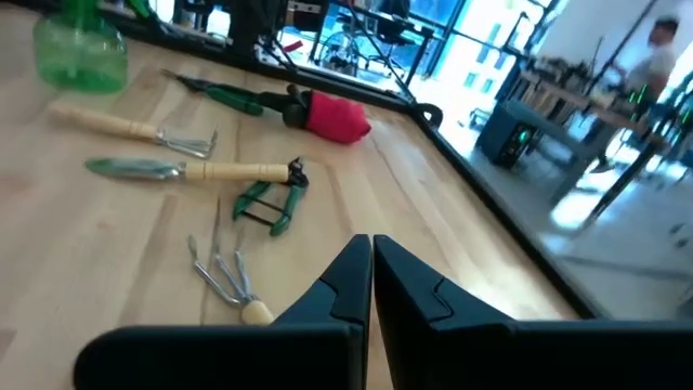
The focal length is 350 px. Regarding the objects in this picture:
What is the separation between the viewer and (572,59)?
12.456ft

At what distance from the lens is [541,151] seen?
345.8 centimetres

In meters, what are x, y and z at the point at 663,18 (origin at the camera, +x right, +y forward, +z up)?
(3.059, 3.354, 1.662)

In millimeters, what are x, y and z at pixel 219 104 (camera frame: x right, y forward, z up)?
(-176, 493, 123)

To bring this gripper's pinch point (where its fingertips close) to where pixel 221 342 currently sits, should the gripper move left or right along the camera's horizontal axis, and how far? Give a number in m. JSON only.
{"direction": "left", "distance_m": 0.023}

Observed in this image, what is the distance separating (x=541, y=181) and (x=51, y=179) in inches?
149.01

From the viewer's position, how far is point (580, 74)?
11.829 feet

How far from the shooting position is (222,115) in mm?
468

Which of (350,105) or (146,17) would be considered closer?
(350,105)

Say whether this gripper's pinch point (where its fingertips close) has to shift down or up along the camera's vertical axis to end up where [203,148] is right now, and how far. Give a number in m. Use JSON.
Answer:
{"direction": "up", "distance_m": 0.066}

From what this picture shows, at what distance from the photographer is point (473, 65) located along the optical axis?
4264 millimetres

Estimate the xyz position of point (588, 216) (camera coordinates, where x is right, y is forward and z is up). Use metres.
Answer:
(2.230, 3.191, -0.218)

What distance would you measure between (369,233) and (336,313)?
30.1 cm

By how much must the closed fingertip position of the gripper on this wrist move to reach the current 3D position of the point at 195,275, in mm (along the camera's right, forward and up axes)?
(-116, 139, -40)

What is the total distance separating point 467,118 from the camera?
4224 mm

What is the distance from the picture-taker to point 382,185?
0.46 m

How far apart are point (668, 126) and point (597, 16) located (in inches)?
57.73

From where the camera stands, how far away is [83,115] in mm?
335

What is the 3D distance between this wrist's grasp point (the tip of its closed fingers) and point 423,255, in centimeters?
26.6

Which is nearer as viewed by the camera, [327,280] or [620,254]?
[327,280]

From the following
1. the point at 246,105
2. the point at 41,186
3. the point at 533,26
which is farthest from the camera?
the point at 533,26

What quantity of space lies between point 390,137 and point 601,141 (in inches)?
117.26

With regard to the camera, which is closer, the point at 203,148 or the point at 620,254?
the point at 203,148

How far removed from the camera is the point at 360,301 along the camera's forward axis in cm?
6.6

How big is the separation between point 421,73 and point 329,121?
425.5 centimetres

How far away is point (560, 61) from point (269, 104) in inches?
168.73

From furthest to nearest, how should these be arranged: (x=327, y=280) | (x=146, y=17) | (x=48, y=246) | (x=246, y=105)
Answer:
(x=146, y=17), (x=246, y=105), (x=48, y=246), (x=327, y=280)
